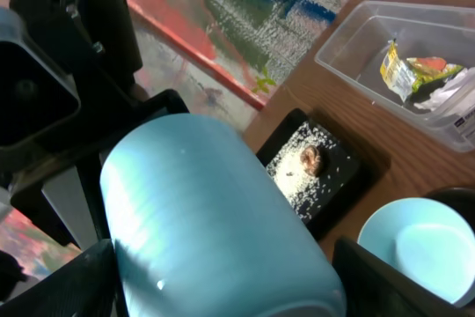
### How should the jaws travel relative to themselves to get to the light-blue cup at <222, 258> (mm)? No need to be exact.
Left by 1 mm; up by 19 mm; back by 18 mm.

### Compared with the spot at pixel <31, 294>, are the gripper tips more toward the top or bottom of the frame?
Top.

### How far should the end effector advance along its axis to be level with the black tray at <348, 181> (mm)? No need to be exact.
293 mm.

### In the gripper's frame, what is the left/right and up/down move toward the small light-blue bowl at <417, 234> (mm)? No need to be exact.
Right by 226 mm; down by 153 mm.

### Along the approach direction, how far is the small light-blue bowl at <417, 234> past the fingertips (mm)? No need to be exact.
198 mm.

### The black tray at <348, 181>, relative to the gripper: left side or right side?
Right.

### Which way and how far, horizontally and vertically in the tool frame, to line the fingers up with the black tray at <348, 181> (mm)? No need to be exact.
Right by 177 mm; down by 135 mm.

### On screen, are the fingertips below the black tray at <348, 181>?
Yes.

